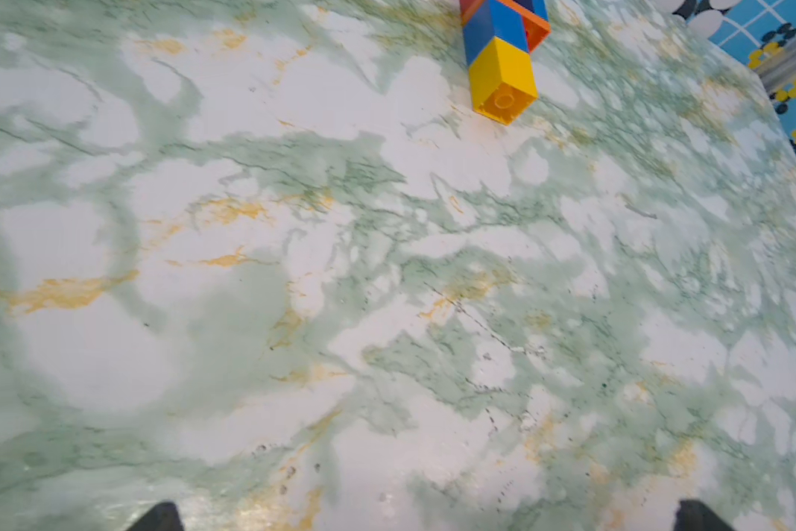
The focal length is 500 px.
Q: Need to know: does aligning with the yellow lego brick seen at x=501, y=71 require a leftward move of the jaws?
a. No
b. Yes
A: a.
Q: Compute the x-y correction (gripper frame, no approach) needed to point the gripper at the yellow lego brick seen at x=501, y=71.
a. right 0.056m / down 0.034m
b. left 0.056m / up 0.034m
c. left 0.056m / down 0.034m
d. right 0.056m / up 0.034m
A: d.
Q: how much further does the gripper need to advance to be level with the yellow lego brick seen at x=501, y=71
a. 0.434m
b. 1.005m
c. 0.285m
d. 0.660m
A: c.
